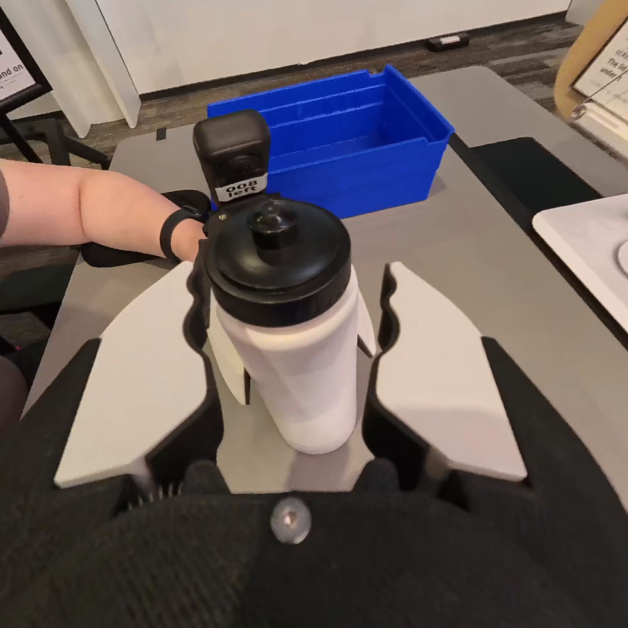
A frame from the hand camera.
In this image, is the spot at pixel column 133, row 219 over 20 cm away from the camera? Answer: Yep
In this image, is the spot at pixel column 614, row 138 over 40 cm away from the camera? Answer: Nope
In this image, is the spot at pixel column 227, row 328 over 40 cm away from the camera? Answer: Nope
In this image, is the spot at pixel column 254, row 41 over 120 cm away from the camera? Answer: Yep
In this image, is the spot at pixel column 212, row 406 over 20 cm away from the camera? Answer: Nope
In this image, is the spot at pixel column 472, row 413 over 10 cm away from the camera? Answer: Nope
